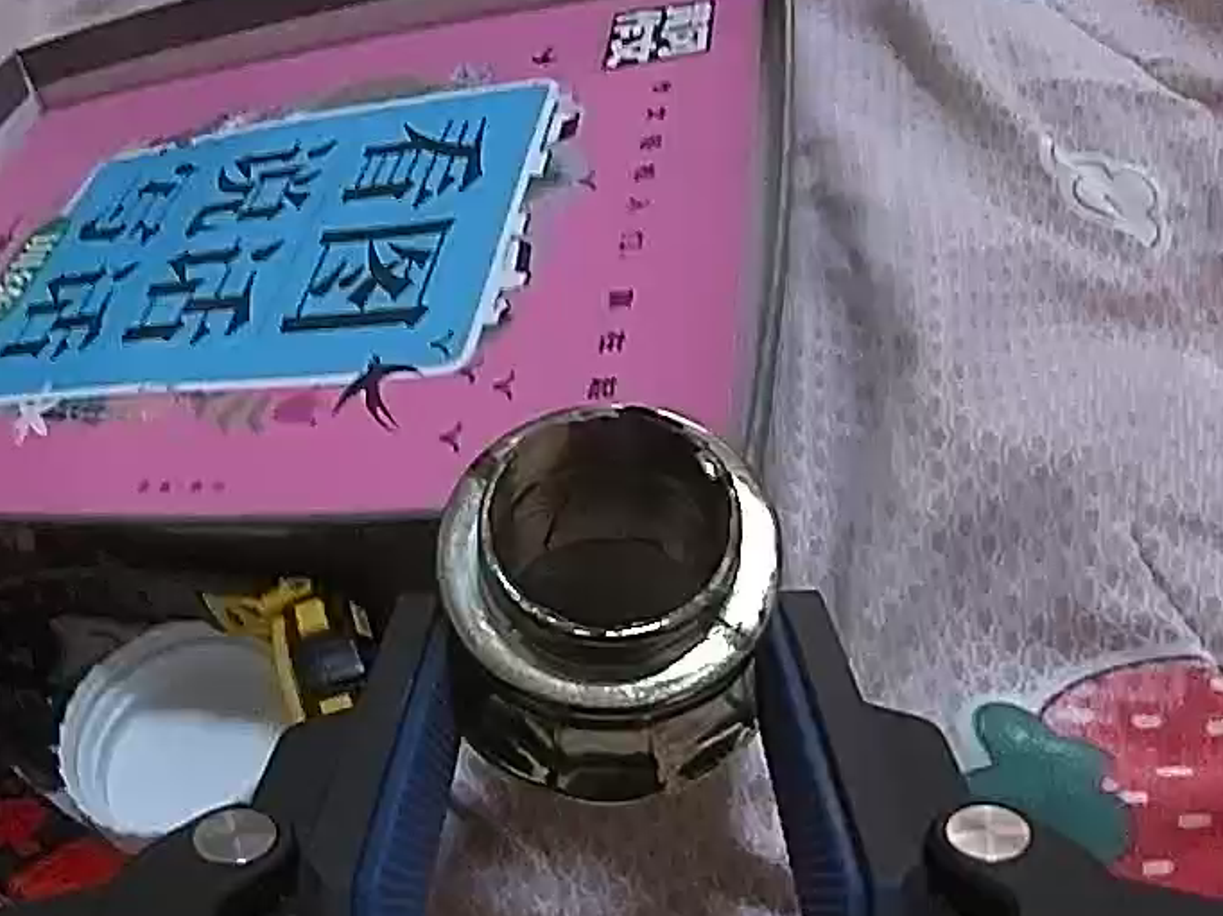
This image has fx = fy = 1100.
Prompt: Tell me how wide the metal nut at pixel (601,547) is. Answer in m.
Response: About 0.033 m

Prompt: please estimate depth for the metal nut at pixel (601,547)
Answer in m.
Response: About 0.126 m

